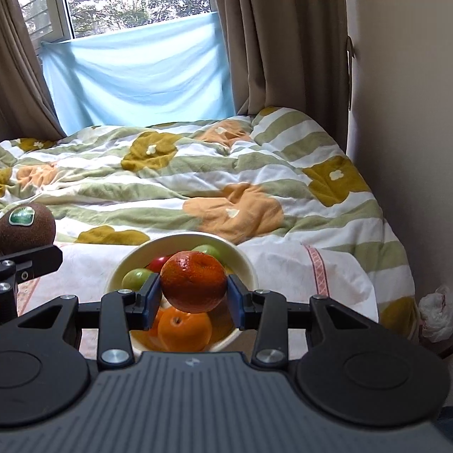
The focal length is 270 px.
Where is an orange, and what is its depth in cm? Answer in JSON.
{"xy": [192, 278], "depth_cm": 12.3}
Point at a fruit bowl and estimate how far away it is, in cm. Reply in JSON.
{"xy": [133, 259], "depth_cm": 37.5}
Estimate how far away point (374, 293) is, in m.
0.26
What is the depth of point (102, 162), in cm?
106.1
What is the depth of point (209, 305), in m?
0.13
